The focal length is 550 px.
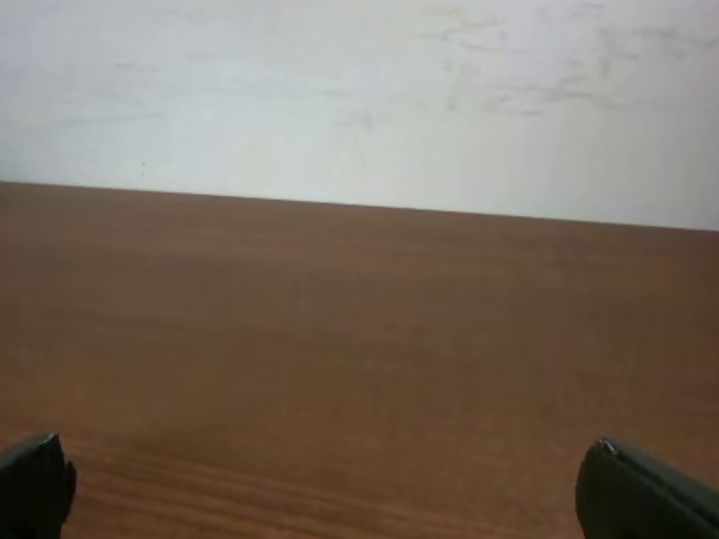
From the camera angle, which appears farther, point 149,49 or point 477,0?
point 149,49

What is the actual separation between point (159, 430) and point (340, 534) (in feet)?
0.420

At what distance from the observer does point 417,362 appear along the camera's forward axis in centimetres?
39.2

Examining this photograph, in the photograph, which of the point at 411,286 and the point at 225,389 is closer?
the point at 225,389

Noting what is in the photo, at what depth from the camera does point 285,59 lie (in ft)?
1.855

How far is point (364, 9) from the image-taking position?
0.534m

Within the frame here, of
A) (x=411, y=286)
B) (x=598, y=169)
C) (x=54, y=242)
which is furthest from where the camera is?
(x=598, y=169)

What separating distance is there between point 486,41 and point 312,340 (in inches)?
13.45

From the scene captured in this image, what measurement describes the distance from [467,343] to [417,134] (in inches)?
10.44

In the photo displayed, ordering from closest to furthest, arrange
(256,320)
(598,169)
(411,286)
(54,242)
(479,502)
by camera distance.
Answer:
1. (479,502)
2. (256,320)
3. (411,286)
4. (54,242)
5. (598,169)

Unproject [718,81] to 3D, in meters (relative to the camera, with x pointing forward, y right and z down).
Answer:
(0.530, 0.335, -0.176)

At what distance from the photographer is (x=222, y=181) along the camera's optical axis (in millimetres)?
639

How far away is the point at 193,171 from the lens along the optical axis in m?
0.637

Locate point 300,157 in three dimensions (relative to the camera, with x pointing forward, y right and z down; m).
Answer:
(0.615, -0.068, -0.126)

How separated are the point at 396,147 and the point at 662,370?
33.3 cm

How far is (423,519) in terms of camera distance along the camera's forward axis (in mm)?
282

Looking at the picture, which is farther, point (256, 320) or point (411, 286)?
point (411, 286)

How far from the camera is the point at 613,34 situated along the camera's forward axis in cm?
52.2

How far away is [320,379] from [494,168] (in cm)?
33.5

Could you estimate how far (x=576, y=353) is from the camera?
1.335 ft

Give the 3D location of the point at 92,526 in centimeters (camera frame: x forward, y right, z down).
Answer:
(26.8, -13.5, 13.0)

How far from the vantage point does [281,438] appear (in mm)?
325

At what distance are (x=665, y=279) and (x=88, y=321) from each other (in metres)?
0.494
